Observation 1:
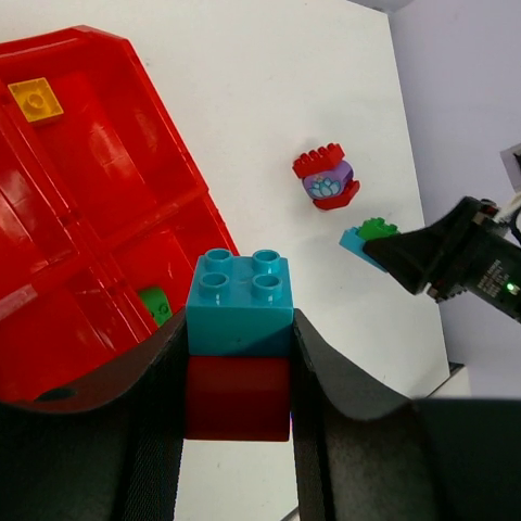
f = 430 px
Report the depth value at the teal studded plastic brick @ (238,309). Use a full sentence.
The teal studded plastic brick @ (238,309) is at a depth of 12.1 cm.

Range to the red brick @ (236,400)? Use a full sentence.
The range from the camera to the red brick @ (236,400) is 11.9 cm.

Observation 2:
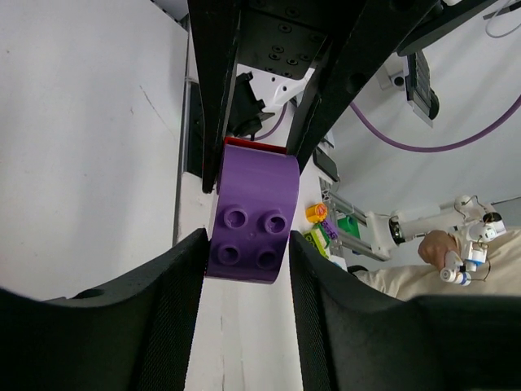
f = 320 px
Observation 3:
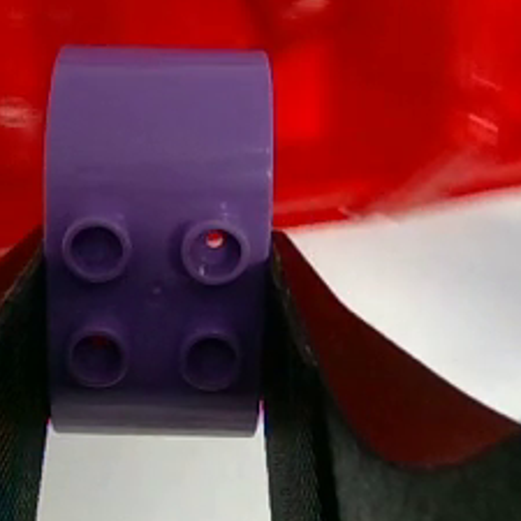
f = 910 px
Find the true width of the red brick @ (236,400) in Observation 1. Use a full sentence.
The span of the red brick @ (236,400) in Observation 1 from edge to edge is 2.9 cm.

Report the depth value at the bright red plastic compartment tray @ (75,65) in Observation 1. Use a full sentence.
The distance from the camera to the bright red plastic compartment tray @ (75,65) in Observation 1 is 37.4 cm.

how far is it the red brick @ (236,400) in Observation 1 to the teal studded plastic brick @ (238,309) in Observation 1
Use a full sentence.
The direct distance between the red brick @ (236,400) in Observation 1 and the teal studded plastic brick @ (238,309) in Observation 1 works out to 2.5 cm.

